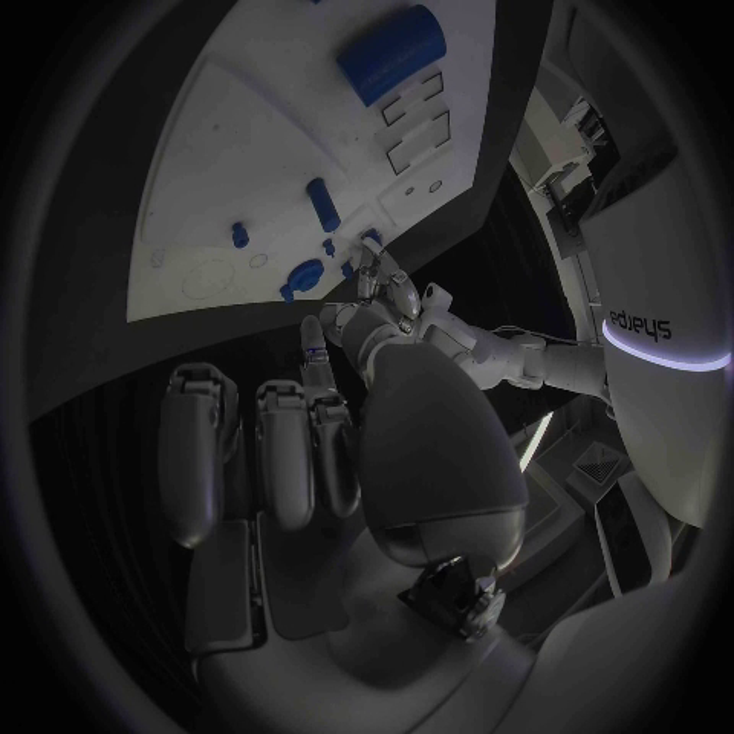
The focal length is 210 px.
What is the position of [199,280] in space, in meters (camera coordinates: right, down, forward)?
(-0.175, -0.073, 0.175)

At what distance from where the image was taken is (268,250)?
200 mm

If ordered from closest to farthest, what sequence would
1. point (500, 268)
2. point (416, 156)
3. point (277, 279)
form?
point (416, 156), point (277, 279), point (500, 268)

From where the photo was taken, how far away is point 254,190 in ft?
0.398

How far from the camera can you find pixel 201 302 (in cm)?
20.5

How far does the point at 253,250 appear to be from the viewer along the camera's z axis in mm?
183

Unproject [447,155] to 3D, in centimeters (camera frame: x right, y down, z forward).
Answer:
(11.3, -22.1, 20.3)

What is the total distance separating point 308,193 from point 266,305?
22.6 centimetres

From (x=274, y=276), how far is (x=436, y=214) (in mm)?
354

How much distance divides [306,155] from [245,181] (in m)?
0.048

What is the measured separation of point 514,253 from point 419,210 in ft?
6.376

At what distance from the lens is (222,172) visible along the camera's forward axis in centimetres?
9.2

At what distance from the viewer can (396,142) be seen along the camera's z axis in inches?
5.63

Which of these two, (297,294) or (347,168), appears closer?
(347,168)

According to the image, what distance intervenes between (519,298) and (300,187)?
217.0cm

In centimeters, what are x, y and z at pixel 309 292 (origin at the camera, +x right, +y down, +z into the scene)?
(-10.9, -12.2, 41.7)

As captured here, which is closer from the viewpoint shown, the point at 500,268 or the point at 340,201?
the point at 340,201

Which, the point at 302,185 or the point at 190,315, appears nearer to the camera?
the point at 302,185

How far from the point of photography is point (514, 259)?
156.1 cm

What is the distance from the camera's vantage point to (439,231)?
502mm

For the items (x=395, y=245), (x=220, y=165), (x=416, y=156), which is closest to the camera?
(x=220, y=165)

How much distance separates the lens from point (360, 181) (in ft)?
0.646

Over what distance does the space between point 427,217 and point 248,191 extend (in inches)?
15.06
